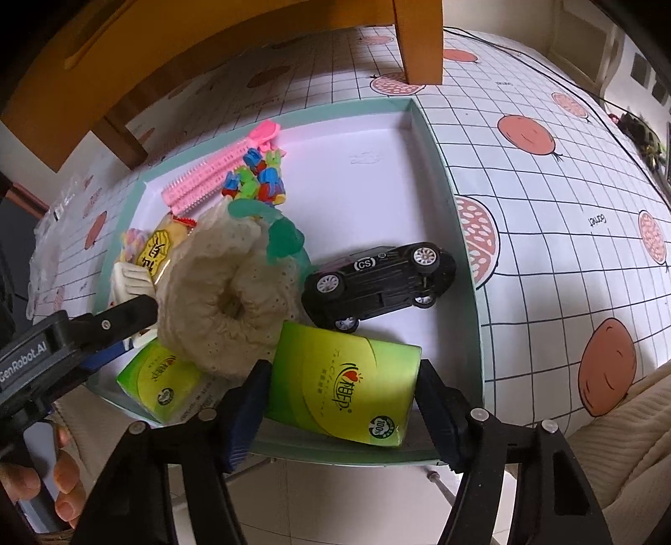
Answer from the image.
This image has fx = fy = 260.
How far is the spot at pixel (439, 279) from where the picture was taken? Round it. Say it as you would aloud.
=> Eleven centimetres
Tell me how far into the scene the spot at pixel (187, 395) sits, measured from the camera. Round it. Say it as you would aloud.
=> Eleven centimetres
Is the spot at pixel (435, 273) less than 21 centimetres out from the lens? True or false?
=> True
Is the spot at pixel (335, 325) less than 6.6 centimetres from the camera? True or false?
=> False
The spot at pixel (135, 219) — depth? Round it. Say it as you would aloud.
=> Twenty-one centimetres
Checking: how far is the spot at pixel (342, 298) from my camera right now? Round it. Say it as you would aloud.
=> Eleven centimetres
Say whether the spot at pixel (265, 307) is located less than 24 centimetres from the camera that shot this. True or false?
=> True
